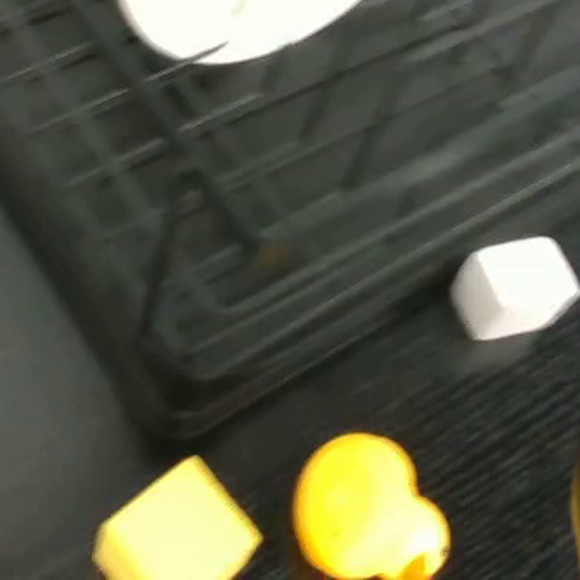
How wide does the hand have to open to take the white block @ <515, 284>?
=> 5.1 cm
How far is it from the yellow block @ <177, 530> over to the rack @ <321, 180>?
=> 18.5 cm
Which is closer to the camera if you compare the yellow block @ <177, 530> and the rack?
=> the yellow block
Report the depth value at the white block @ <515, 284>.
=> 43.4 cm
